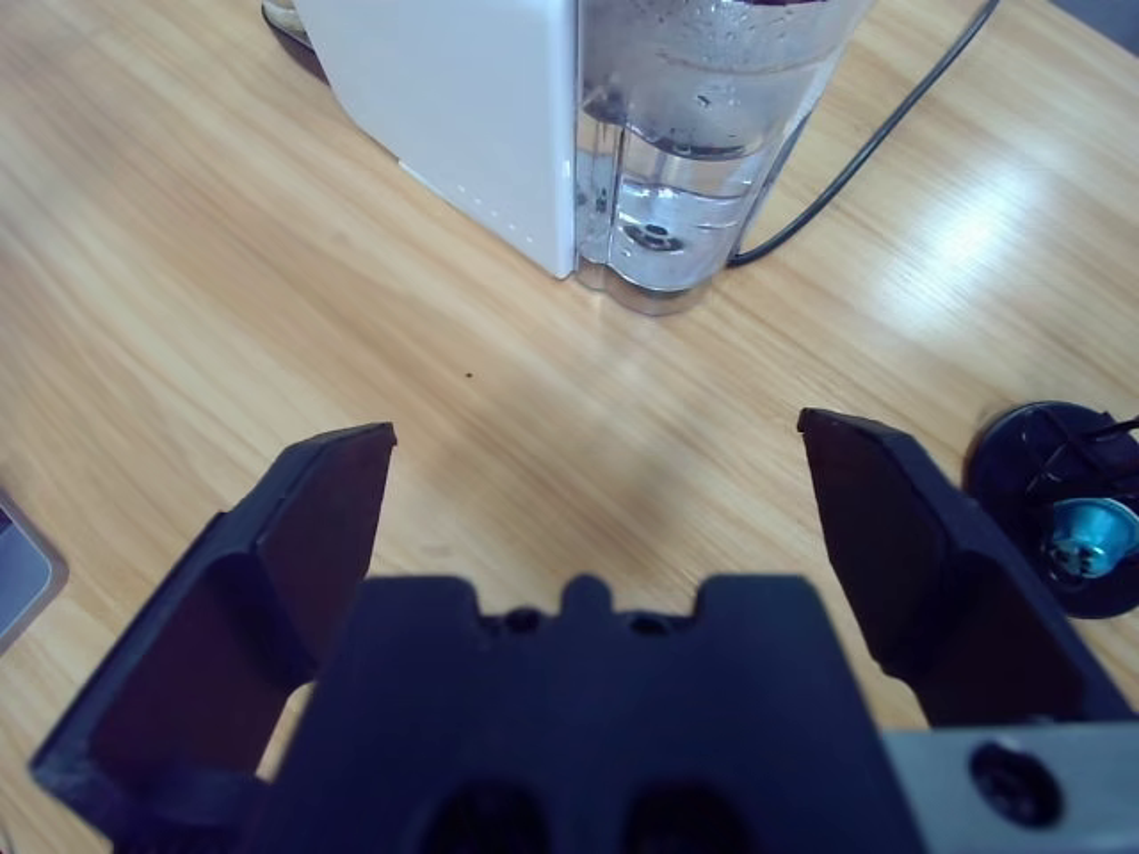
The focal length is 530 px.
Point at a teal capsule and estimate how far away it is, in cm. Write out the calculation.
Position in the image: (1075, 523)
Endpoints: (1090, 499), (1090, 579)
Size in the image = 579 - 499 = 80 px
Real size ≈ 3.5 cm
Distance = focal length * real size / size in the image = 530 * 3.5 / 80 = 23.2 cm
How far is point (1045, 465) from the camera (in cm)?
26.2
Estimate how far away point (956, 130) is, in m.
0.329
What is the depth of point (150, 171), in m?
0.307
